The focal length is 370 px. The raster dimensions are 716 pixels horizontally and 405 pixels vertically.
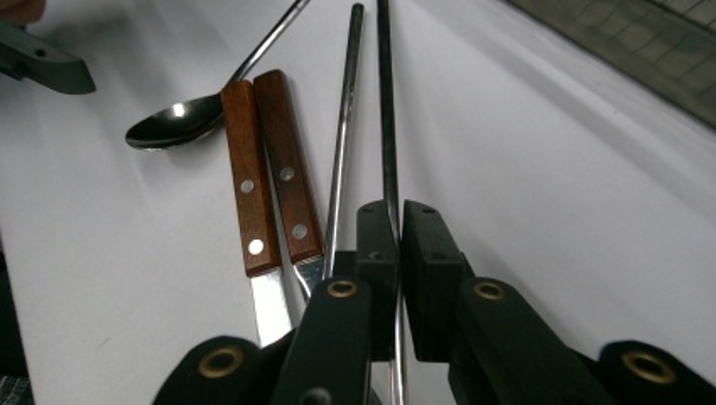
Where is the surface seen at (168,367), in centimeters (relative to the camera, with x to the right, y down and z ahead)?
(-7.2, 6.3, 13.9)

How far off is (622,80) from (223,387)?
0.592 ft

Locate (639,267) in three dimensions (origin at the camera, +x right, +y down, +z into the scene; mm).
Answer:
(94, 22, 122)

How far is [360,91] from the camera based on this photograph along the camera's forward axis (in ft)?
0.579

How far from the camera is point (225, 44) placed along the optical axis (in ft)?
0.690

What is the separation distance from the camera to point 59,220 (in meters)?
0.180

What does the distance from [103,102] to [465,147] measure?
0.203 meters

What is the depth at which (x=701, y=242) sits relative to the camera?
0.122 meters

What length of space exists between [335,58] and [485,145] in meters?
0.090

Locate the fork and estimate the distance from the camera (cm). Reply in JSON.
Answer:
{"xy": [308, 272], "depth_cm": 13.8}

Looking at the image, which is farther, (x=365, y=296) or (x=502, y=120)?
(x=502, y=120)

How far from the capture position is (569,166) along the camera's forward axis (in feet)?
0.463

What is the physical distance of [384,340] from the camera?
0.073m

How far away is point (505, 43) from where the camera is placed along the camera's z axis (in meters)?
0.171

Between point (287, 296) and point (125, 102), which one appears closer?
point (287, 296)

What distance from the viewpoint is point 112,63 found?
0.735 feet

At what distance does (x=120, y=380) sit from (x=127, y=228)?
0.215ft

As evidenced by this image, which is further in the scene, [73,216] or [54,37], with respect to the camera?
[54,37]
